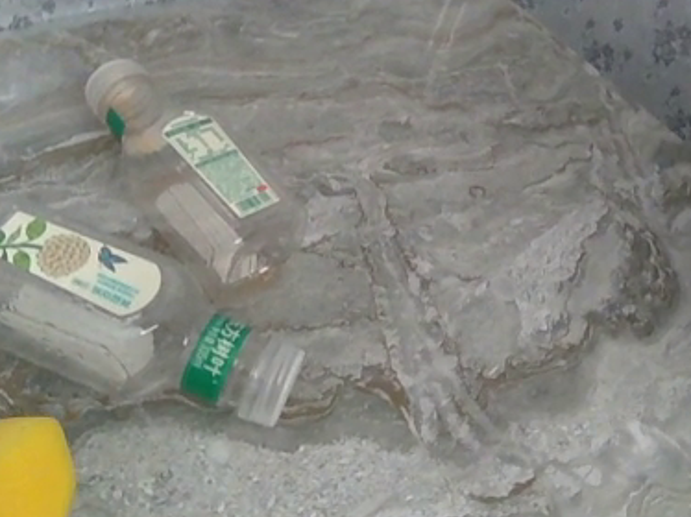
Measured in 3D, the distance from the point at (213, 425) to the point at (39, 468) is 0.28 metres.
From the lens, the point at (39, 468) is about 0.09 metres away.
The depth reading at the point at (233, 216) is 0.38 metres.
